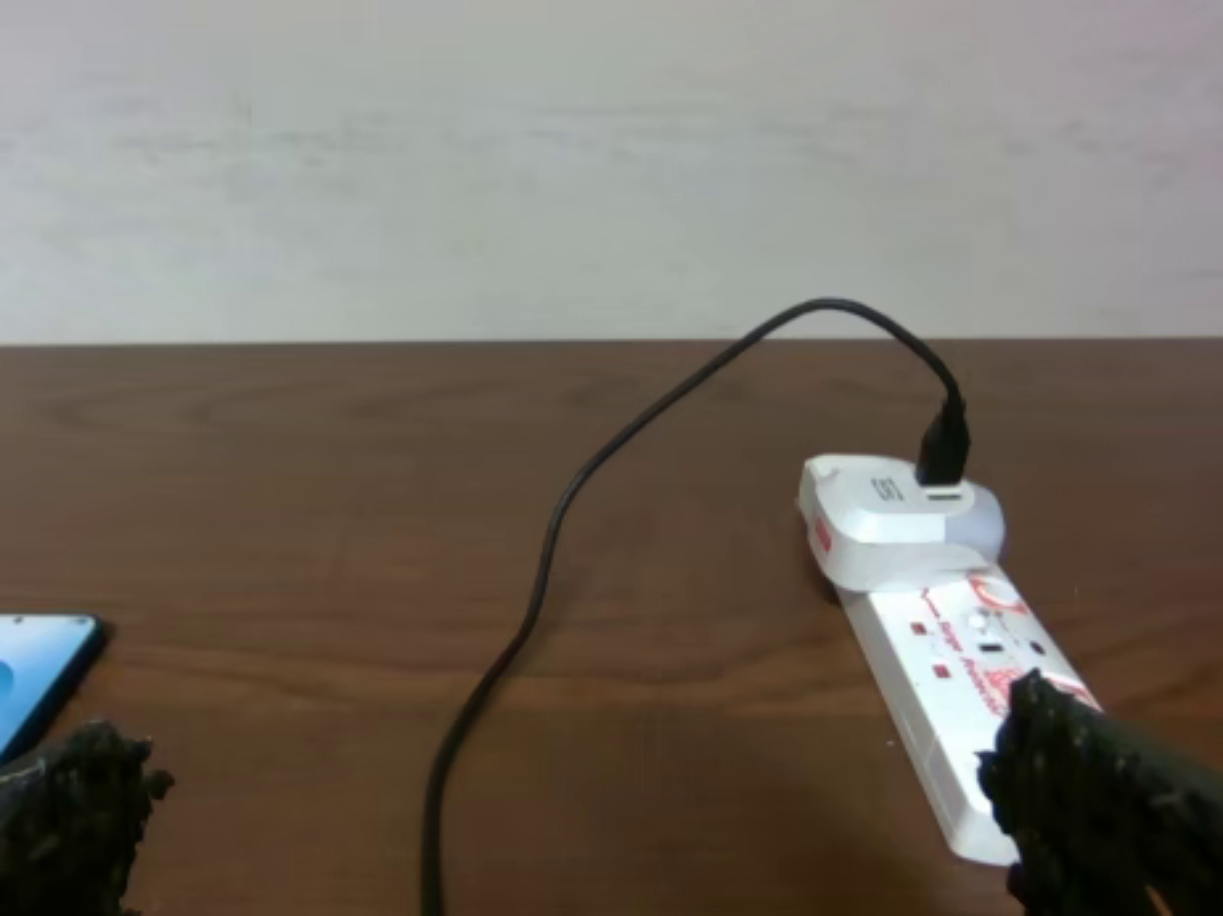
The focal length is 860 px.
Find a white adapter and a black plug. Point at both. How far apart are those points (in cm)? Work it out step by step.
White adapter: pixel (904, 538), depth ≈ 32.2 cm
Black plug: pixel (946, 448), depth ≈ 33.1 cm
Gap in the image plane ≈ 4.0 cm
Depth gap = 33.1 − 32.2 = 0.9 cm
Straight-line distance = √(gap in the image plane² + depth gap²) = √(4.0² + 0.9²) = 4.1 cm
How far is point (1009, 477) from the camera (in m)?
0.45
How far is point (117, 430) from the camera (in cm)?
51.0
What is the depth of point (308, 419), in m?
0.52
